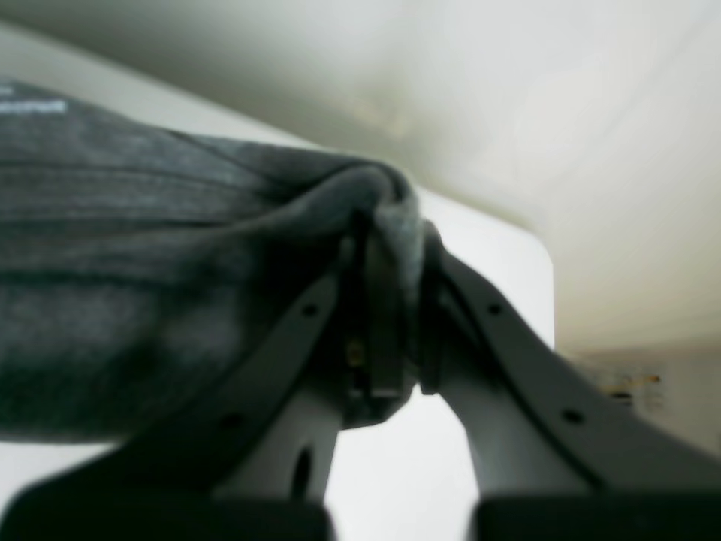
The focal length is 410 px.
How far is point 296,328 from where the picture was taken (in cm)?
8.1

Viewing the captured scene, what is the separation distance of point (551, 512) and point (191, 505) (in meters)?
0.034

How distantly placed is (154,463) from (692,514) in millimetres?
58

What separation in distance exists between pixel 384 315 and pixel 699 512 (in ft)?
0.215

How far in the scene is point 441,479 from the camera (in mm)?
403

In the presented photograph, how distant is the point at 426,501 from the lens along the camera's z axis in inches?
15.39

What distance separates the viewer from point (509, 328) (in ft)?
0.249

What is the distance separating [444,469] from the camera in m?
0.408

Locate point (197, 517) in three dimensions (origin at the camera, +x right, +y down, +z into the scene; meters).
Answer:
(-0.015, 0.023, 0.040)

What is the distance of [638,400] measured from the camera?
47.73 inches

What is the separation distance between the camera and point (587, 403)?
2.28 inches

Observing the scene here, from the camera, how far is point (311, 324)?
0.082m

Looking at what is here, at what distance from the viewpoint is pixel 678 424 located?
1105 millimetres

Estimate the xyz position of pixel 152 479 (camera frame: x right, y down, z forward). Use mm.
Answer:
(-24, 25, 51)

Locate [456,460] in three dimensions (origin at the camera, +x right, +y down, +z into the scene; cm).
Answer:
(9.9, 19.6, 41.5)

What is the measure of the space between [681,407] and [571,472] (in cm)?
144.0
